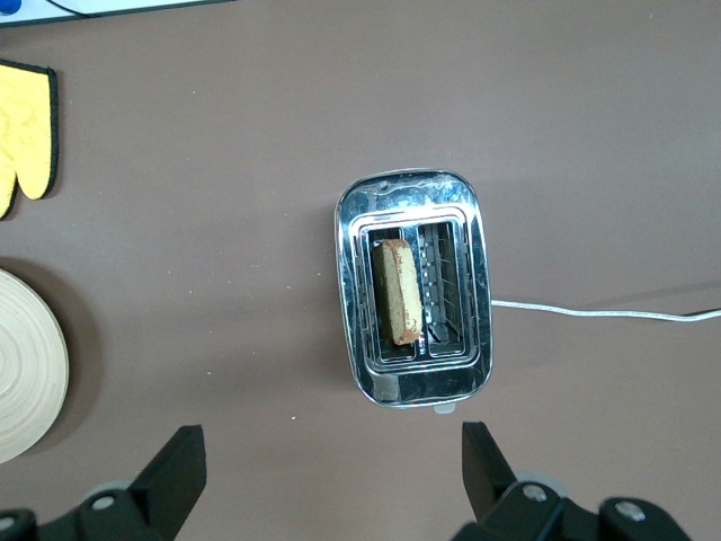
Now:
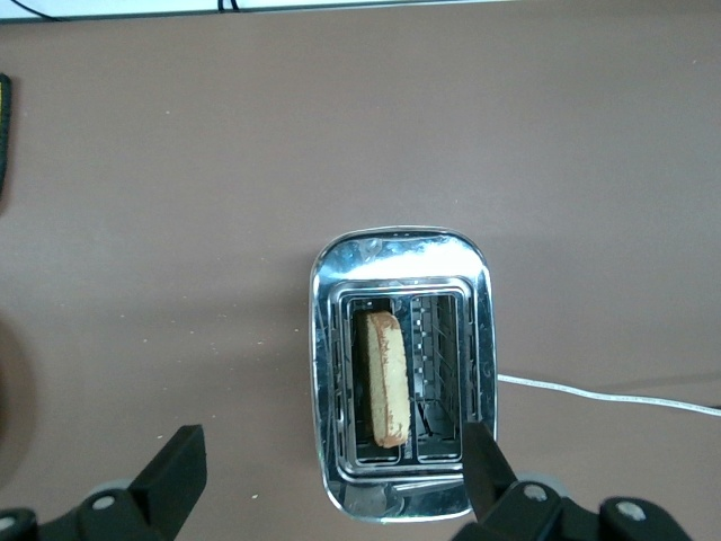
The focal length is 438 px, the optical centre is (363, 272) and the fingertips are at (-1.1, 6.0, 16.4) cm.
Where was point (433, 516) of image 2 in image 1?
[444, 398]
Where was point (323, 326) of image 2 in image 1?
[348, 253]
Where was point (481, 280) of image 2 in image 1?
[472, 208]
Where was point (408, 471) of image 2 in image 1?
[423, 365]
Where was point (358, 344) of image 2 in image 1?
[376, 268]
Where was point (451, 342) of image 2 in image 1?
[451, 263]
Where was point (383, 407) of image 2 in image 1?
[401, 309]
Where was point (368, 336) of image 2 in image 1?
[384, 259]
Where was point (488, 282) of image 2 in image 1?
[478, 209]
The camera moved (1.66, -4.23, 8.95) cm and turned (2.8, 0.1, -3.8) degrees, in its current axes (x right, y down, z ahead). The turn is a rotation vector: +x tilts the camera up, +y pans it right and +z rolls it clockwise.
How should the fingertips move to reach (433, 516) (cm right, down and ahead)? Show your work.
In image 1: (444, 398)
Lens distortion: small
With the camera's turn undone = (444, 398) rotated by (-2.8, -0.1, 3.8) degrees = (435, 427)
Disparity in y = 427 - 516 = -89 px
Pixels from centre = 427 - 272 = 155 px
Depth = (focal length * move down - pixels from centre * move ahead) / disparity = (438 * (-4.23) - 155 * 8.95) / (-89) = (-1852.74 - 1387.25) / (-89) = -3239.99 / (-89) = 36.4 cm
Right of the camera ~ 5.9 cm
Down from the camera ~ 20.6 cm
Offset = (right, down, depth) - fingertips = (5.9, 20.6, 36.4) - (-1.1, 6.0, 16.4) = (7.0, 14.6, 20.0) cm
Between the fingers? no
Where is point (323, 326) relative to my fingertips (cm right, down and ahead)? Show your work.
In image 1: (348, 253)
Lens distortion: small
With the camera's turn undone = (348, 253) rotated by (-2.8, -0.1, 3.8) degrees = (348, 273)
Disparity in y = 273 - 326 = -53 px
Pixels from centre = 273 - 272 = 1 px
Depth = (focal length * move down - pixels from centre * move ahead) / disparity = (438 * (-4.23) - 1 * 8.95) / (-53) = (-1852.74 - 8.95) / (-53) = -1861.69 / (-53) = 35.1 cm
Right of the camera = (x - centre x) * depth / focal length = (323 - 363) * 35.1 / 438 = -3.2 cm
Down from the camera = (y - centre y) * depth / focal length = (326 - 272) * 35.1 / 438 = 4.3 cm
Offset = (right, down, depth) - fingertips = (-3.2, 4.3, 35.1) - (-1.1, 6.0, 16.4) = (-2.1, -1.7, 18.7) cm
Between the fingers? no
